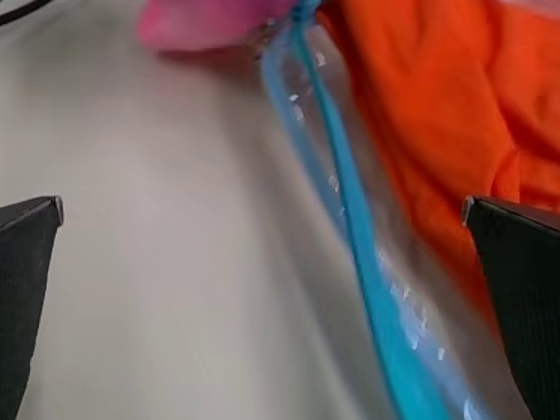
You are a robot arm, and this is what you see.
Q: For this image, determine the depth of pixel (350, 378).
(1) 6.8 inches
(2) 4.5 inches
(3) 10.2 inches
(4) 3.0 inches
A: 1
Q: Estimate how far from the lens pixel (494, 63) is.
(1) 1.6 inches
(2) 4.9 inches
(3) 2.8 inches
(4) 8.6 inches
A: 4
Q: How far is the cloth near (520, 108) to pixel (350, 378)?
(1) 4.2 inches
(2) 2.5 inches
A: 1
